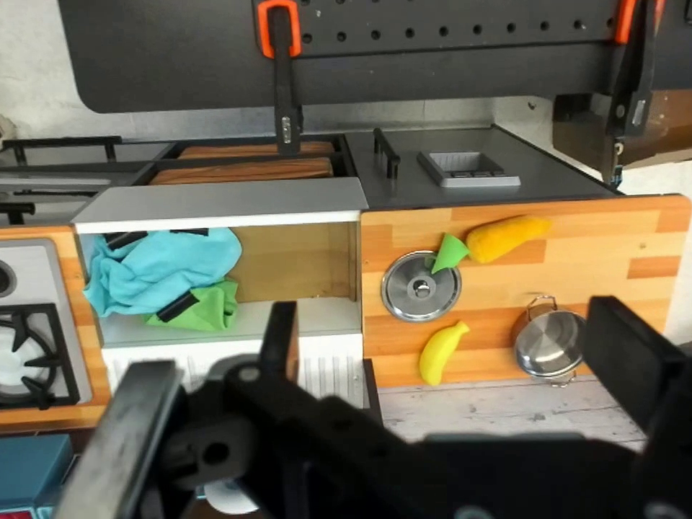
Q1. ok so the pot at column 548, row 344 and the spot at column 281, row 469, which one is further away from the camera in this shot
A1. The pot at column 548, row 344.

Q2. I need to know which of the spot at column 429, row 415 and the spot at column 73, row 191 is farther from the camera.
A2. The spot at column 73, row 191.

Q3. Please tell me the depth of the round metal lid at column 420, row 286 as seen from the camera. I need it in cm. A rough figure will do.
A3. 66 cm.

